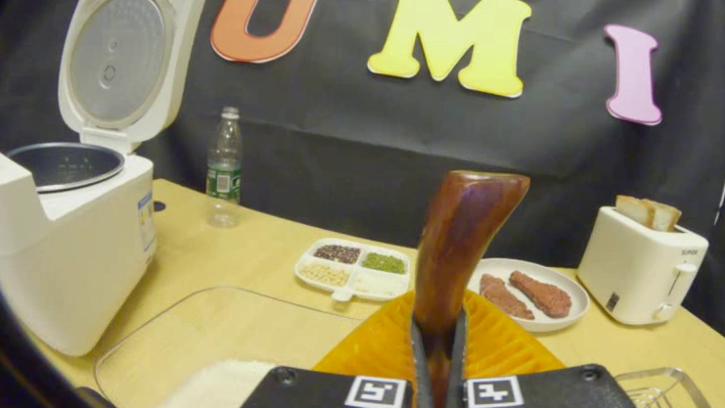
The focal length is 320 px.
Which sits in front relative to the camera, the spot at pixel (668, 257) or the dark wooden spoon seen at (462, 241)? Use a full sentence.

Between the dark wooden spoon seen at (462, 241) and the spot at pixel (668, 257), the nearer to the camera turns out to be the dark wooden spoon seen at (462, 241).

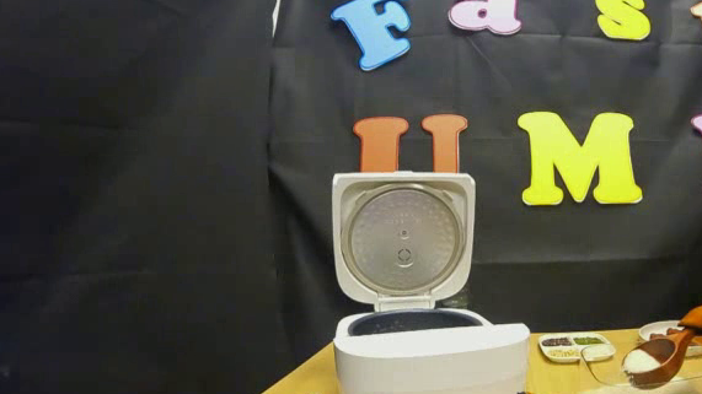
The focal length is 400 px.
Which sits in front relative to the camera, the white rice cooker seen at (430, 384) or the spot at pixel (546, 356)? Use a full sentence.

Between the spot at pixel (546, 356) and the white rice cooker seen at (430, 384), the nearer to the camera turns out to be the white rice cooker seen at (430, 384).

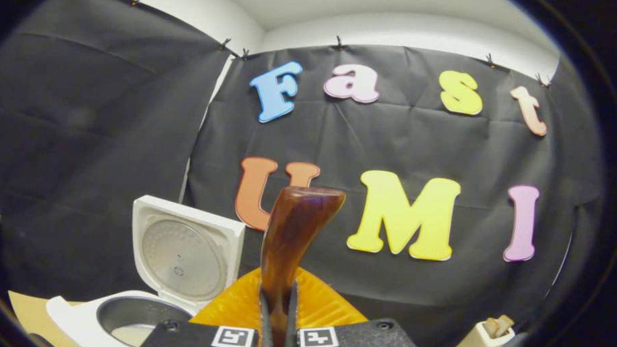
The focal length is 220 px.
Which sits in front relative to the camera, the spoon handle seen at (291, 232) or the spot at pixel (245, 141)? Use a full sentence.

Between the spot at pixel (245, 141) and the spoon handle seen at (291, 232), the nearer to the camera turns out to be the spoon handle seen at (291, 232).

